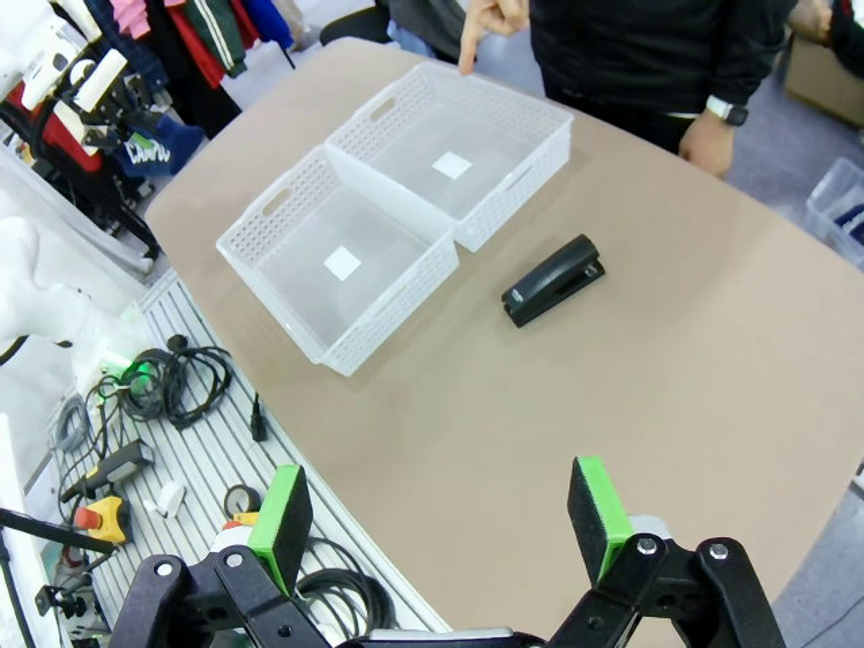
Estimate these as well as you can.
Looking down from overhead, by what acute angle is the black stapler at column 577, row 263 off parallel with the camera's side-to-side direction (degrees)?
28
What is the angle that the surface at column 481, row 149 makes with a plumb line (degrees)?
89
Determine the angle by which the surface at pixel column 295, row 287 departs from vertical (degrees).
89
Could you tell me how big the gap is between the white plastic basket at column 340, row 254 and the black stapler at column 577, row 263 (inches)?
3.1
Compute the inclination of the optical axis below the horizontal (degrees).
58
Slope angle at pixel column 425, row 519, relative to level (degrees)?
0
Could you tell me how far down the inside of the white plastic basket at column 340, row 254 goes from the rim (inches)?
2.8
